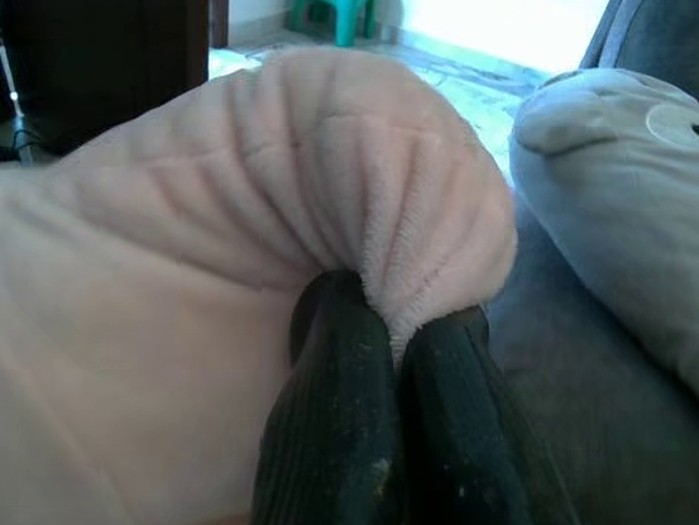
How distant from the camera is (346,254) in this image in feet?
0.28

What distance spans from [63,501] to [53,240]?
0.171 feet

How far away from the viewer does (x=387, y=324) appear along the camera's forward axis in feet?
0.24

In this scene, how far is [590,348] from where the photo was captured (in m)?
0.33

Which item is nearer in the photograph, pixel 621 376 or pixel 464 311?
pixel 464 311

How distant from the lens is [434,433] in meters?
0.06

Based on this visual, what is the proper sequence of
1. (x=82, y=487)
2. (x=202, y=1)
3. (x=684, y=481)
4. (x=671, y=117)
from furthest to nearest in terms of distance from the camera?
(x=202, y=1)
(x=671, y=117)
(x=684, y=481)
(x=82, y=487)

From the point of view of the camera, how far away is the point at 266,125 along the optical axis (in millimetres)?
102

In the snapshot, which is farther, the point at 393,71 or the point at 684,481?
the point at 684,481

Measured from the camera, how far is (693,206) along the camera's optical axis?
312 millimetres

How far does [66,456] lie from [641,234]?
326 mm

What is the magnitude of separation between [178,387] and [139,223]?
1.38 inches

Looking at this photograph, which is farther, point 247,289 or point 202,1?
point 202,1

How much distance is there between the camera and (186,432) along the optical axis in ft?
0.32

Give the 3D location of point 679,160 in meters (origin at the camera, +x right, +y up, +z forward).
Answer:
(0.220, 0.068, 0.340)

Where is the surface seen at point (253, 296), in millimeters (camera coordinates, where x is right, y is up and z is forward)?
(-20, -7, 107)

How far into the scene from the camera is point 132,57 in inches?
34.98

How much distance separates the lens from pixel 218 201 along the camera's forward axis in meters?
0.10

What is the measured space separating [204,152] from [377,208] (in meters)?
0.04

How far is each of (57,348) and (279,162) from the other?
0.06 metres

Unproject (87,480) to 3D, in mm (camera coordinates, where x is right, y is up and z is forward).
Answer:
(-48, -40, 93)

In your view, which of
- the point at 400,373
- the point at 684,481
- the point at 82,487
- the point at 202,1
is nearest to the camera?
the point at 400,373

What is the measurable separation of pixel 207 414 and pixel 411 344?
0.166 ft
